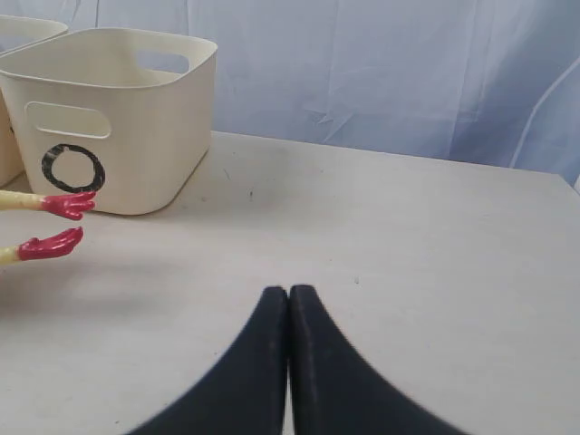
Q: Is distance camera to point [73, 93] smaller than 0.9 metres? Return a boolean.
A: true
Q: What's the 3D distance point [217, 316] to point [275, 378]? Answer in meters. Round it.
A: 0.31
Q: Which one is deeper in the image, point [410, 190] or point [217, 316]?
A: point [410, 190]
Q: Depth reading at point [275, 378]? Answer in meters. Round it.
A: 0.07
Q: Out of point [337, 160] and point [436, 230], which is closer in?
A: point [436, 230]
